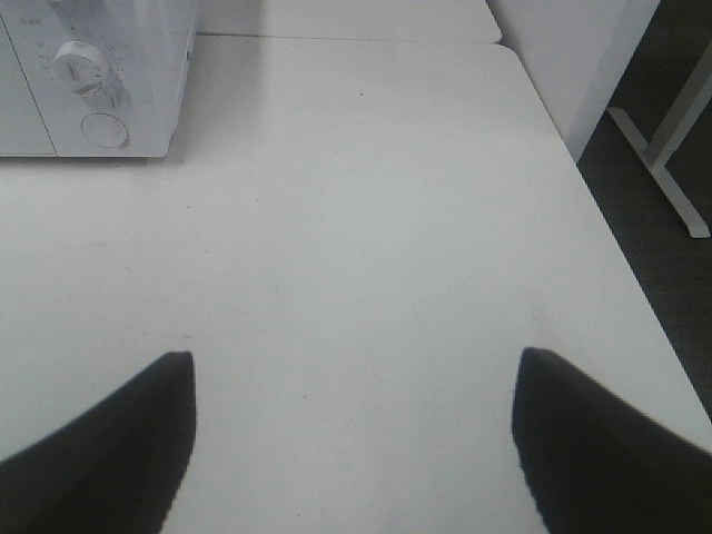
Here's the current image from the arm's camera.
nearer the camera, the surface at (282, 397) or the surface at (617, 442)	the surface at (617, 442)
nearer the camera, the surface at (535, 215) or the surface at (218, 296)	the surface at (218, 296)
nearer the camera, the surface at (288, 362) or the surface at (121, 506)	the surface at (121, 506)
d(the surface at (121, 506), the surface at (288, 362))	13 inches
